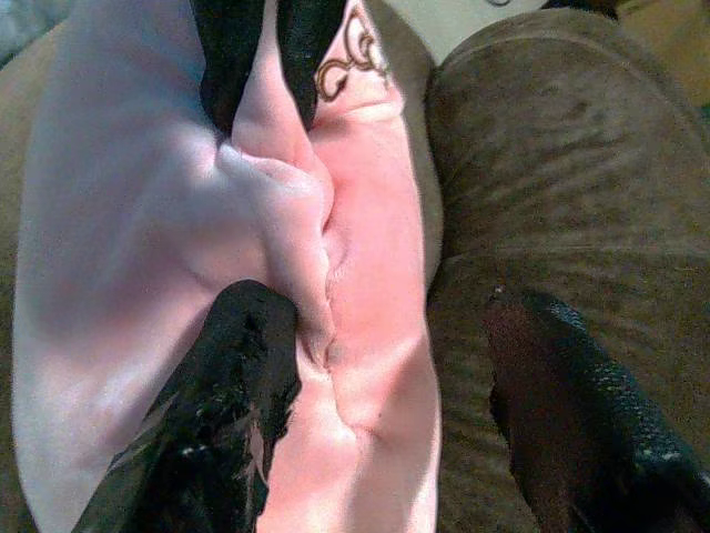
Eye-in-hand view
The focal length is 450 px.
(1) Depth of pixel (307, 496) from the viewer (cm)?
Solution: 10
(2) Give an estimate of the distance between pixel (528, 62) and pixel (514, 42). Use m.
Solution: 0.03
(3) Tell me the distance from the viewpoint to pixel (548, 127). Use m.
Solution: 0.55
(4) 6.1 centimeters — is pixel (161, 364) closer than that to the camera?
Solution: no
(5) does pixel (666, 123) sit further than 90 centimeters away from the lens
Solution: no
